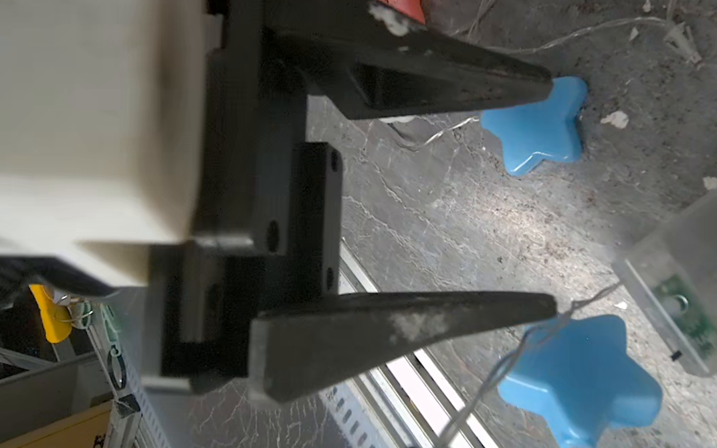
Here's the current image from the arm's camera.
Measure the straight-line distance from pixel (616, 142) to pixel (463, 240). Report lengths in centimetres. 11.0 centimetres.
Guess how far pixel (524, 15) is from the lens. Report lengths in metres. 0.236 metres.
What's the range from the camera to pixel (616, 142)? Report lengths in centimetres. 20.8 centimetres.
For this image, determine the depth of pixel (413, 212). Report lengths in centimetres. 31.4 centimetres.
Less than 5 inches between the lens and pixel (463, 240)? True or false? False.
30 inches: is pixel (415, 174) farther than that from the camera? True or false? False.
